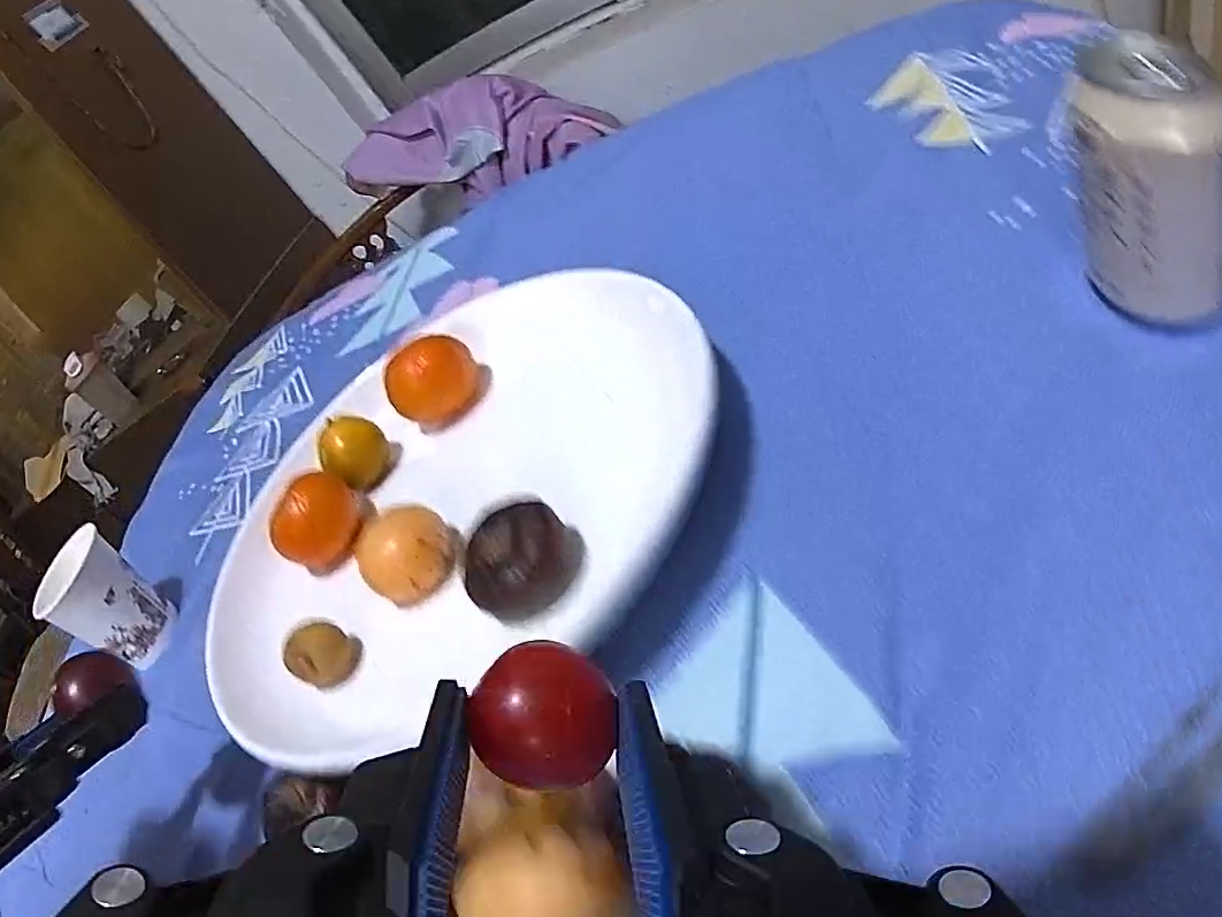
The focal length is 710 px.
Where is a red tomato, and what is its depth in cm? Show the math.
Pixel: (542, 707)
Opposite edges: (504, 780), (585, 658)
Size in the image = √((585 - 504)² + (780 - 658)²) = 146 px
Physical size ≈ 2.7 cm
Depth = focal length · physical size / size in the image = 710 · 2.7 / 146 = 13.1 cm
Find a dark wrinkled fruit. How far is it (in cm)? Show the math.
Pixel: (524, 556)
Opposite edges: (476, 604), (560, 520)
Size in the image = √((560 - 476)² + (604 - 520)²) = 119 px
Physical size ≈ 4.0 cm
Depth = focal length · physical size / size in the image = 710 · 4.0 / 119 = 23.9 cm
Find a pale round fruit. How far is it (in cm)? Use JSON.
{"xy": [542, 899], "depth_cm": 14.7}
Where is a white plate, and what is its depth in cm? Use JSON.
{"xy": [594, 417], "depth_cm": 29.9}
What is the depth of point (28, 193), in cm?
106.0
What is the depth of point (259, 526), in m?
0.360
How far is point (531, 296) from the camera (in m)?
0.346
